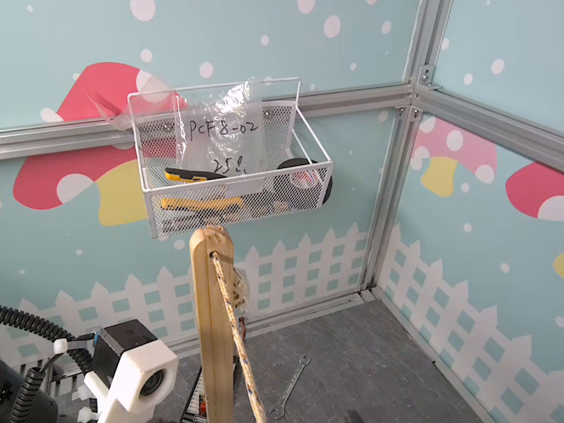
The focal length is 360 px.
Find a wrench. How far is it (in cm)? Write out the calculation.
Location: (304, 361)
Opposite edges: (274, 418), (308, 358)
Apparent size = √((308 − 274)² + (418 − 358)²) = 69 px
Actual size ≈ 12.6 cm
Depth = focal length × actual size ÷ apparent size = 360 × 12.6 ÷ 69 = 65.7 cm
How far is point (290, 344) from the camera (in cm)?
72.4
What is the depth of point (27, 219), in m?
0.545
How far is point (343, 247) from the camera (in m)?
0.813
